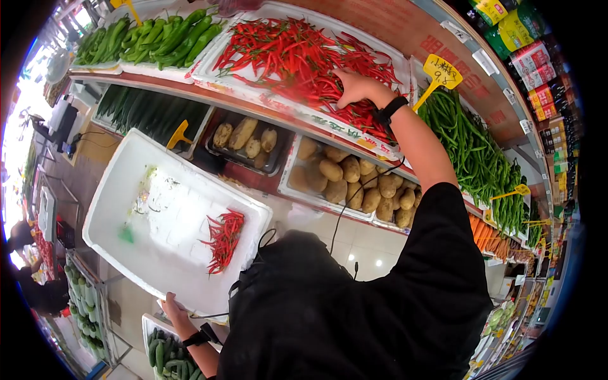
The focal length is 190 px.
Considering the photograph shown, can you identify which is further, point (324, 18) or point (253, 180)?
point (253, 180)

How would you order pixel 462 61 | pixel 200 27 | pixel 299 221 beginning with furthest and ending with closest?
pixel 299 221 > pixel 462 61 > pixel 200 27

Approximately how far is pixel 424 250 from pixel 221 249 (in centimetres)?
74.6

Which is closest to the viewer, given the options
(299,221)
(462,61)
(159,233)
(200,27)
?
(200,27)

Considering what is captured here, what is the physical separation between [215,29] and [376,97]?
18.68 inches

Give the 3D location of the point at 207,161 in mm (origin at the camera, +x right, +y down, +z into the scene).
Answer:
(-383, -79, 749)

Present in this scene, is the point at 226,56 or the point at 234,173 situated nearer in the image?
the point at 226,56

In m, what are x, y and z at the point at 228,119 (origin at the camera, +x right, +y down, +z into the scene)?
(-0.307, -0.266, 0.781)

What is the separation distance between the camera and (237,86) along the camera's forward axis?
0.412 meters

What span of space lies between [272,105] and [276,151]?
41.0cm

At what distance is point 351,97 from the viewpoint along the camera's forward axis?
407 millimetres

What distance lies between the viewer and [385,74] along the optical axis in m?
0.524

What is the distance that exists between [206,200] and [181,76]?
568 mm

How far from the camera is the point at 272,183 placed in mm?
788

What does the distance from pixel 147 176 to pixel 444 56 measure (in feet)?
4.360

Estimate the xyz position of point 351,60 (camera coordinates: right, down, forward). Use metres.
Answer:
(0.157, -0.355, 0.482)

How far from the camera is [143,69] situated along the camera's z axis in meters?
0.382

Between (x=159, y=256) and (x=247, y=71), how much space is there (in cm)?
77.2

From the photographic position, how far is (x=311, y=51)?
1.497 ft

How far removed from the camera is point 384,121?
370 millimetres

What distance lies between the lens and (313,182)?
2.493 ft

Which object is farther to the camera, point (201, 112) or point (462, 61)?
point (201, 112)

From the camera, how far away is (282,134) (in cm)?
81.4
